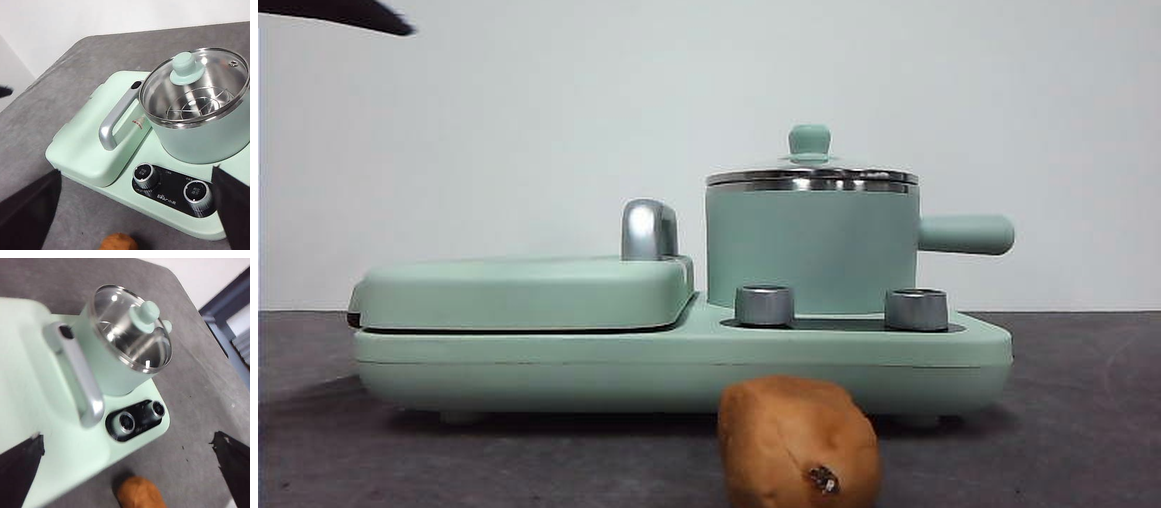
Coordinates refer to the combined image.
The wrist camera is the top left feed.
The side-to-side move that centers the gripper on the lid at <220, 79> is 12 cm right.
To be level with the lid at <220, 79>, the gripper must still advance 27 cm.
